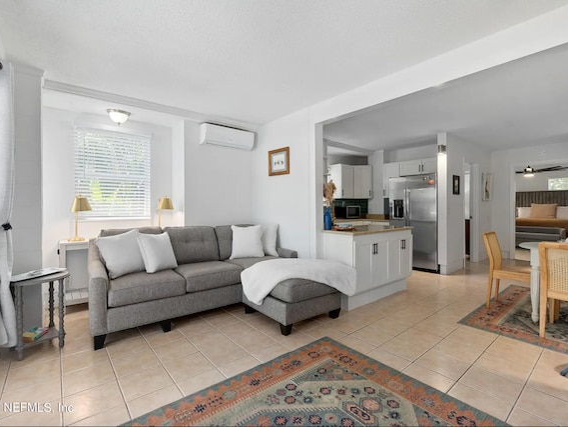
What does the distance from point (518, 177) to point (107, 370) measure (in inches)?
466

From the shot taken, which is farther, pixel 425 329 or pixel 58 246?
pixel 58 246

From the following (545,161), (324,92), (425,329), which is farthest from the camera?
(545,161)

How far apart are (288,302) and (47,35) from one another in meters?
2.84

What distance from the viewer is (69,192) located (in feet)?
11.9

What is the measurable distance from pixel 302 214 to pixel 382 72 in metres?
1.87

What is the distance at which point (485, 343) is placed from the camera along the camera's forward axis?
2.51 m

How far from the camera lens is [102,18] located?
2.02 meters

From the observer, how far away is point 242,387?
1905 mm

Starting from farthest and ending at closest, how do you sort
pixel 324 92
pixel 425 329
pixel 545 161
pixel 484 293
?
pixel 545 161, pixel 484 293, pixel 324 92, pixel 425 329

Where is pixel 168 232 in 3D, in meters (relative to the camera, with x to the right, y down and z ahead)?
(-1.39, 0.23, 3.56)

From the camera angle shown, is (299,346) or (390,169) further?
(390,169)

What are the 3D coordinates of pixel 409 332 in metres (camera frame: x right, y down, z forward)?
(1.15, 1.09, 2.73)

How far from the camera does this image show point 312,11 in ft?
6.39

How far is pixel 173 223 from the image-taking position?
14.4ft

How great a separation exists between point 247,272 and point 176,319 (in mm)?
905

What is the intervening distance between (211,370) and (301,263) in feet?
4.39

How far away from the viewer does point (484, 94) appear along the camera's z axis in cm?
340

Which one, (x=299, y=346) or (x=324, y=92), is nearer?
(x=299, y=346)

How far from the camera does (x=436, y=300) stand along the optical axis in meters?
3.65

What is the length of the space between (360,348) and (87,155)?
3.84 m

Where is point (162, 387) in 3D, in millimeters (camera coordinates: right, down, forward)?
(-789, 1126, 1921)

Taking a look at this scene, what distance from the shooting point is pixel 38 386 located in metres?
1.92
